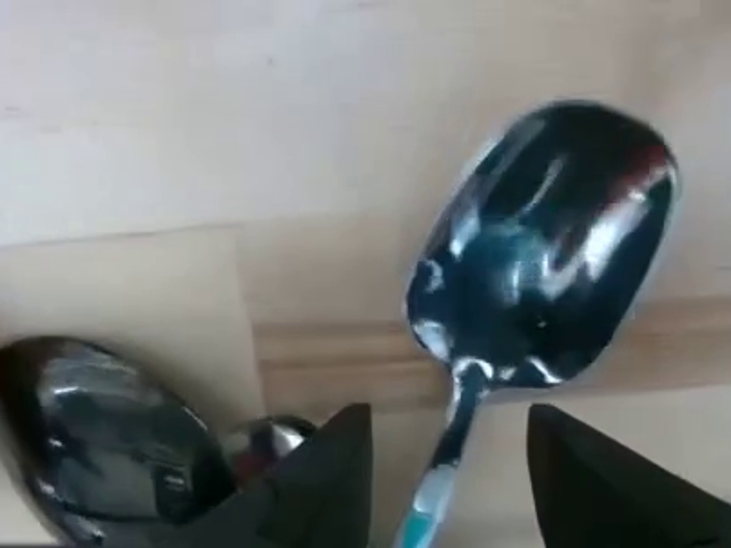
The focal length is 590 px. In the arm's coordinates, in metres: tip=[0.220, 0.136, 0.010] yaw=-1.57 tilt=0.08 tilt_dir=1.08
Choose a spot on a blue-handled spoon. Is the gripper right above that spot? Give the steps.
Blue-handled spoon: at (543, 245)
Spot straight below the gripper: (451, 415)
Offset right in the image: about 0.014 m
Offset up in the image: about 0.034 m
Image right, in the arm's axes = (cos(yaw), sin(yaw)) = (cos(-1.57), sin(-1.57)) = (0.001, -1.000)
Image up, in the arm's axes = (-sin(yaw), cos(yaw)) = (1.000, 0.001)
Move = offset right * image right + offset up * image up = 0.014 * (0.001, -1.000) + 0.034 * (1.000, 0.001) = (0.034, -0.014) m
New position = tip + move = (0.220, 0.136) + (0.034, -0.014) = (0.254, 0.122) m
Distance to move = sqrt(0.034^2 + (-0.014)^2) = 0.037 m
Lined up (within 0.02 m)? 0.037 >= 0.02, so no
